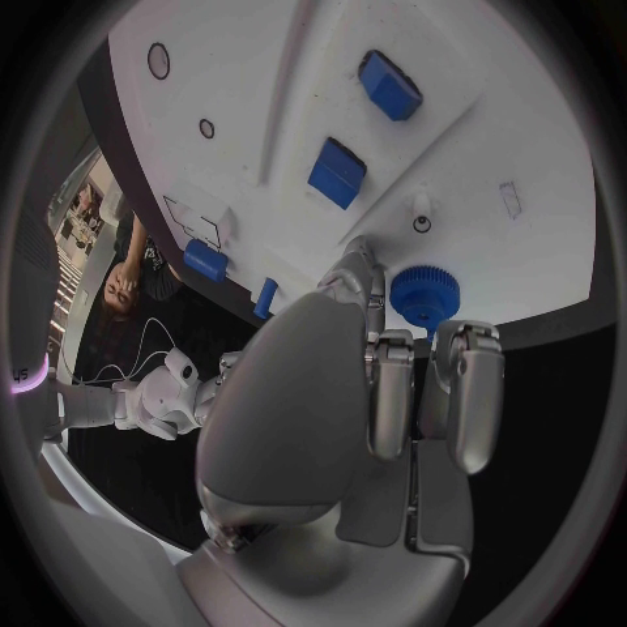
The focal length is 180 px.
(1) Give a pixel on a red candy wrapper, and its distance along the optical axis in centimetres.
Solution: not in the image
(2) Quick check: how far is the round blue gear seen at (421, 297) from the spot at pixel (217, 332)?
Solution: 118.5 cm
